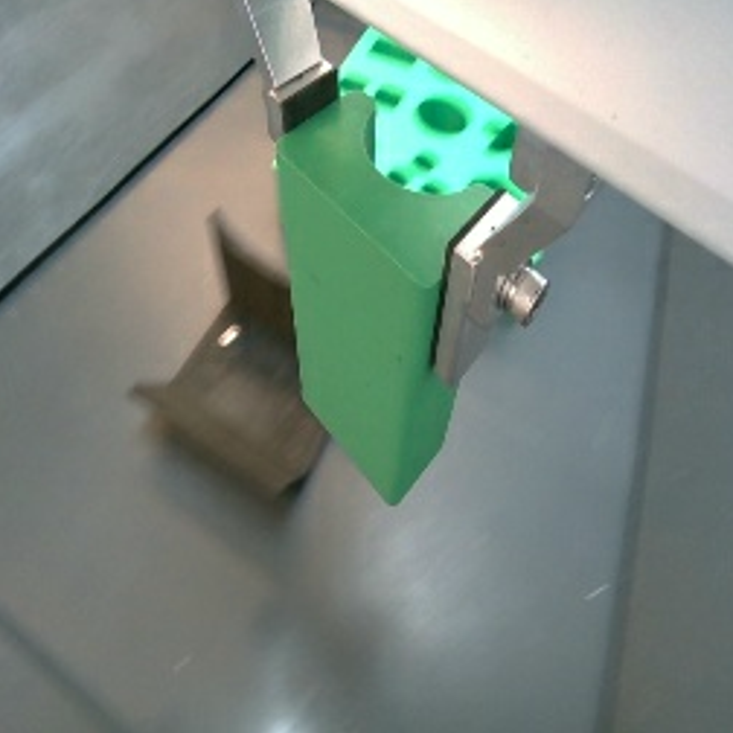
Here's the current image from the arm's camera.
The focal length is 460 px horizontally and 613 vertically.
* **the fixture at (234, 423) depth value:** 32cm
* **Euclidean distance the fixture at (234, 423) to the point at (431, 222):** 24cm
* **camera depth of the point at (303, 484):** 31cm
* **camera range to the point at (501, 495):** 32cm
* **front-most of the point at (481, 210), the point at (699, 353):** The point at (481, 210)
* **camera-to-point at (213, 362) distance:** 35cm
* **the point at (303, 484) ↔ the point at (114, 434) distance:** 14cm
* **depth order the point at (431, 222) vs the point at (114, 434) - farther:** The point at (114, 434)
